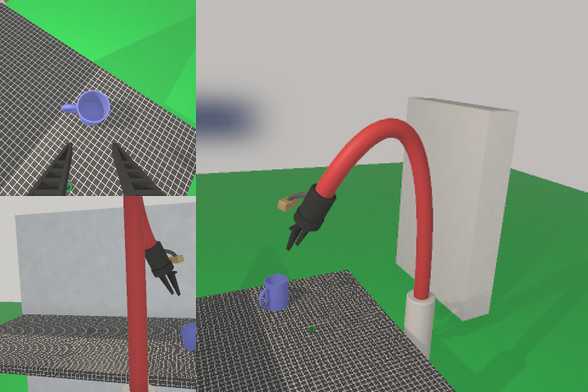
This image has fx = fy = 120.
the nut located at (71,186) depth: 10.3 inches
camera-to-mug located at (90,107) distance: 12.7 inches
estimated 3D distance, the point at (18,136) to the mug located at (90,107): 7.4 inches
